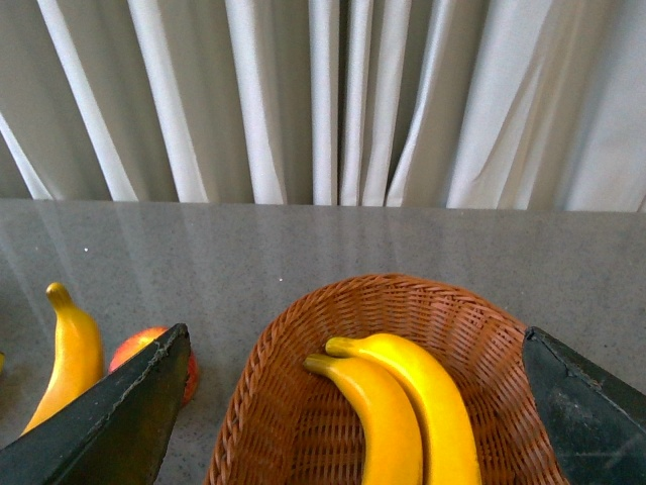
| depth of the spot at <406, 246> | 56 centimeters |
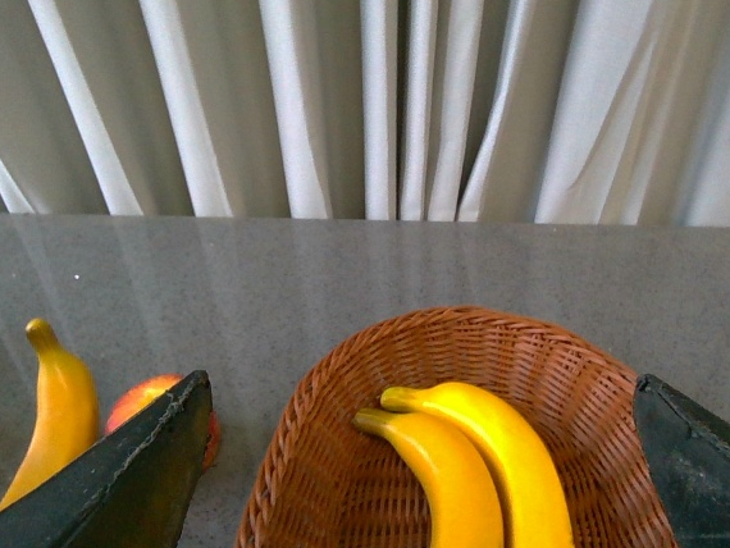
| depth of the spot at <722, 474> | 7 centimeters |
